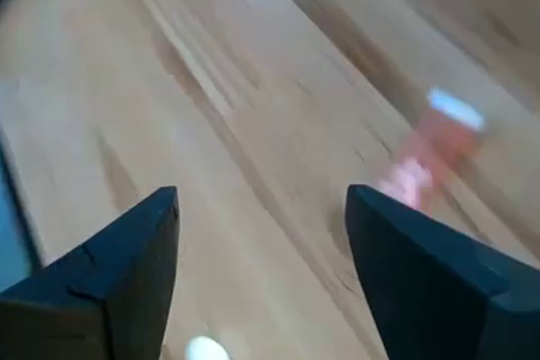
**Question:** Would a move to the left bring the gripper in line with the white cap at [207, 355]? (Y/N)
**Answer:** Y

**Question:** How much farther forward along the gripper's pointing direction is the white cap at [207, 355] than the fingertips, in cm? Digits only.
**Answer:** 12.2

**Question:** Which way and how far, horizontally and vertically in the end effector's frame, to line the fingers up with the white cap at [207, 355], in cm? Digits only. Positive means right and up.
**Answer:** -2.3, -18.1

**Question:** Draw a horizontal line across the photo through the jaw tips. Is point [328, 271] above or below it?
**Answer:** below

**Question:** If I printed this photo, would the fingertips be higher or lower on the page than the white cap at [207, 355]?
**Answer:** higher

